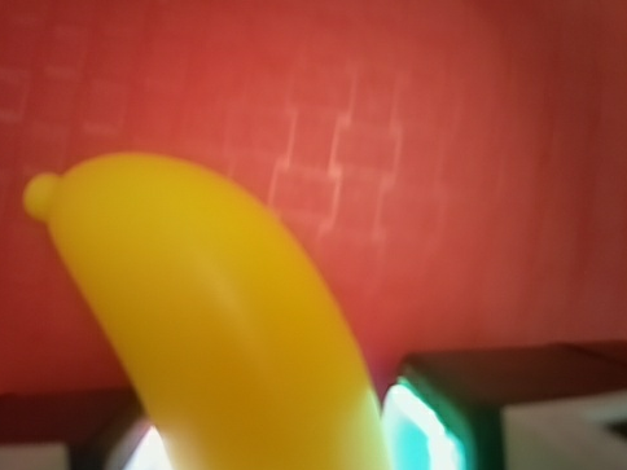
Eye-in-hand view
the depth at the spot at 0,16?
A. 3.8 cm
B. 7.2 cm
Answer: B. 7.2 cm
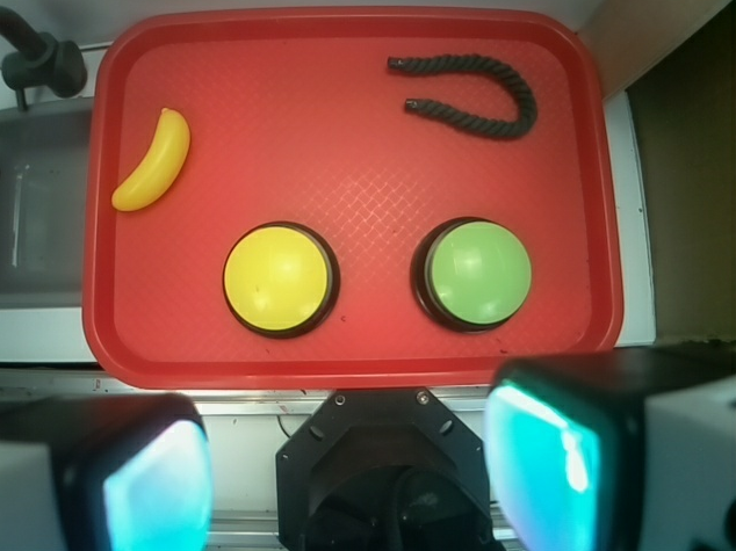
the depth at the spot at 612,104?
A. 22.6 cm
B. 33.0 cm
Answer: B. 33.0 cm
